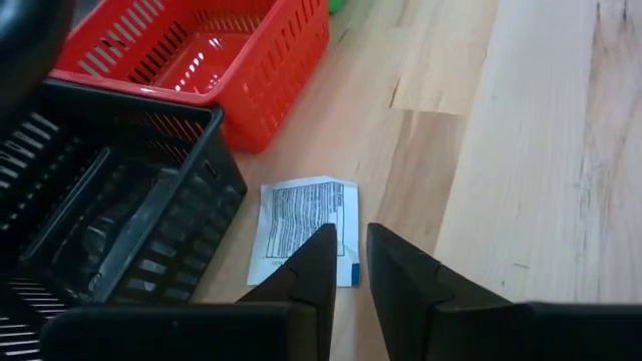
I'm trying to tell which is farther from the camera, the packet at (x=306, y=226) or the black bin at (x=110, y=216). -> The black bin.
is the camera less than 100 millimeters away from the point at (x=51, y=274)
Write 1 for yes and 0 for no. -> 0
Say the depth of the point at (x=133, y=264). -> 103 millimeters.
